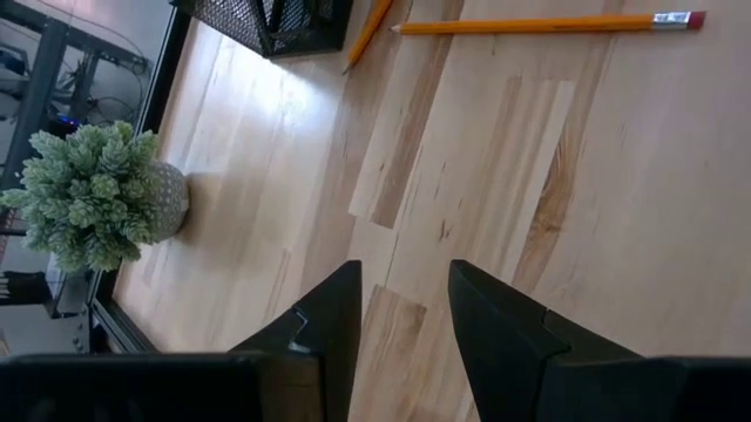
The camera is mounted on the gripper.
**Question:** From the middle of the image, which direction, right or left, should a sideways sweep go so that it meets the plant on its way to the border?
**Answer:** left

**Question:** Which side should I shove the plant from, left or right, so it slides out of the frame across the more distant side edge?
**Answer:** left

